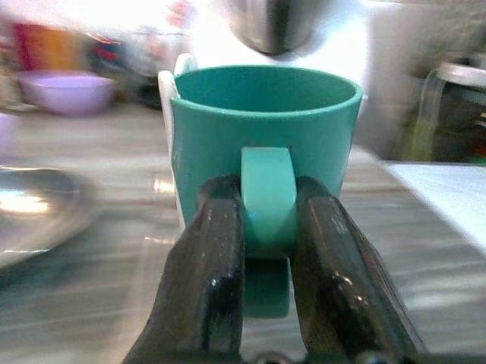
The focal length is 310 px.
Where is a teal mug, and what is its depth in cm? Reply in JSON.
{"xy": [269, 125], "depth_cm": 9.1}
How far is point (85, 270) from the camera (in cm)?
20.6
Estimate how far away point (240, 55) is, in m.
0.512
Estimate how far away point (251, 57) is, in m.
0.511
